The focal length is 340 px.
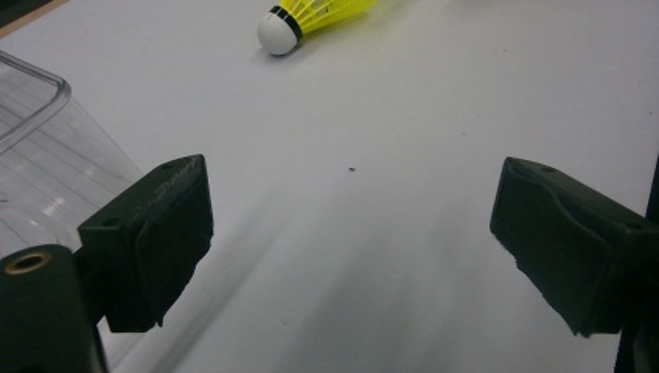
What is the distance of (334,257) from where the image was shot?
0.139 metres

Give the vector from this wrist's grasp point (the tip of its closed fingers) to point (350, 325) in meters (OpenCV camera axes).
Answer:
(-0.002, 0.048, 0.011)

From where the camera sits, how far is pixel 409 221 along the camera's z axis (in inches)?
5.66

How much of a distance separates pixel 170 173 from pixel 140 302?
3.2 cm

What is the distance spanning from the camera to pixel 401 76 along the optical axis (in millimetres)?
203

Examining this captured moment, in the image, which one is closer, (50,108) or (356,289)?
(50,108)

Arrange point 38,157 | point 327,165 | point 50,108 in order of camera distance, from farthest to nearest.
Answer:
point 327,165 > point 38,157 > point 50,108

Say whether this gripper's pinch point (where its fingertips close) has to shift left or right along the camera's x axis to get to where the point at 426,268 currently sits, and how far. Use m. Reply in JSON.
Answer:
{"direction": "right", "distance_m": 0.028}

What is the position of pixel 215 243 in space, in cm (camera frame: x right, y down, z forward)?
(-5.1, 2.5, 15.1)

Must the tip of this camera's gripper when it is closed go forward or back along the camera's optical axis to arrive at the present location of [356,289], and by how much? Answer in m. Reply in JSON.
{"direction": "forward", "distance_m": 0.018}

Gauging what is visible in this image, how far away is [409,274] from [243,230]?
0.075m

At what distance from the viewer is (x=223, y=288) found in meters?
0.138

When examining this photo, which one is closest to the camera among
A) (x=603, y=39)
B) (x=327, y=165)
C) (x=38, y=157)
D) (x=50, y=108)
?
(x=50, y=108)

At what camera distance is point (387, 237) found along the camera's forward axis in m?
0.141

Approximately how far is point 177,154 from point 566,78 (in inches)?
8.61

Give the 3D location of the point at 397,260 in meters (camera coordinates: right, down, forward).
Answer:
(0.027, 0.029, 0.134)

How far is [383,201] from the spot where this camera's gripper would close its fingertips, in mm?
43

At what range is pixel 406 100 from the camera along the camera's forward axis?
0.623ft

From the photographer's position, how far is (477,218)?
0.460 ft

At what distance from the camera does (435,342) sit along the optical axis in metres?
0.115

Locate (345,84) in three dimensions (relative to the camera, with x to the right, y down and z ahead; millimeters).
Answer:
(10, -62, 206)

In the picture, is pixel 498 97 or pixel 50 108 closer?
pixel 50 108

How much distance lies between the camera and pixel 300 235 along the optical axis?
147 mm

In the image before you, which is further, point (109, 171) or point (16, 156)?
point (109, 171)

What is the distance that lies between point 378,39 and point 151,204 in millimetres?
202

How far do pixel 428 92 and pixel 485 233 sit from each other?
91 millimetres

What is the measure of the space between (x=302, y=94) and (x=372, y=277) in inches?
4.86
